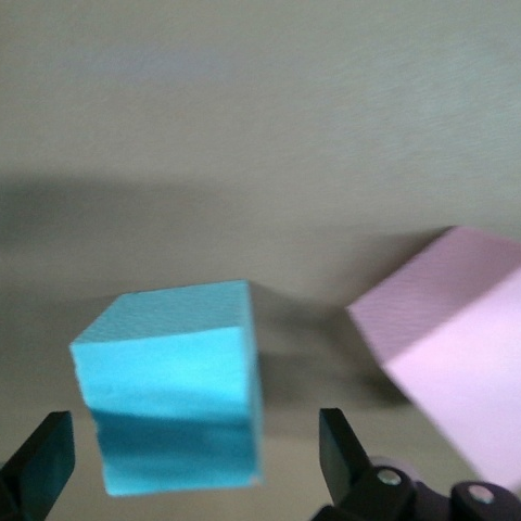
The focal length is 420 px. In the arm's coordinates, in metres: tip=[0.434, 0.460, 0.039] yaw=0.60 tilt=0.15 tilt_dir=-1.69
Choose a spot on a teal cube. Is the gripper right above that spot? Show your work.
Teal cube: pixel (170, 383)
Spot straight below the gripper: (197, 415)
Offset right in the picture ≈ -0.003 m
Offset up in the picture ≈ 0.029 m
Picture right, in the arm's axes = (cos(yaw), sin(yaw)) = (cos(0.60), sin(0.60)) = (0.825, 0.565)
Picture up, in the arm's axes = (-sin(yaw), cos(yaw)) = (-0.565, 0.825)
Move = offset right × picture right + offset up × picture up = -0.003 × (0.825, 0.565) + 0.029 × (-0.565, 0.825) = (-0.019, 0.022) m
Target = tip + move = (0.434, 0.460) + (-0.019, 0.022) = (0.415, 0.482) m
Distance to move = √((-0.019)² + 0.022²) = 0.029 m
Lined up (within 0.02 m)? 0.029 ≥ 0.02, so no
